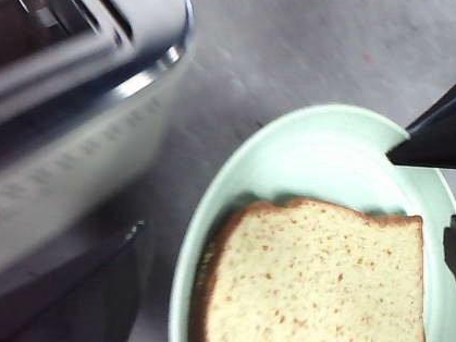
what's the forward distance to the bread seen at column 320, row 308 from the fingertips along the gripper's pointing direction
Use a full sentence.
The forward distance from the fingertips along the gripper's pointing direction to the bread seen at column 320, row 308 is 82 millimetres.
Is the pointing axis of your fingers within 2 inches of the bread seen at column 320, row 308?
No
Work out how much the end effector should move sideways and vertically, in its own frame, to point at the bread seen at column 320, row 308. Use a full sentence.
It's 10 millimetres right and 93 millimetres down in the gripper's frame.
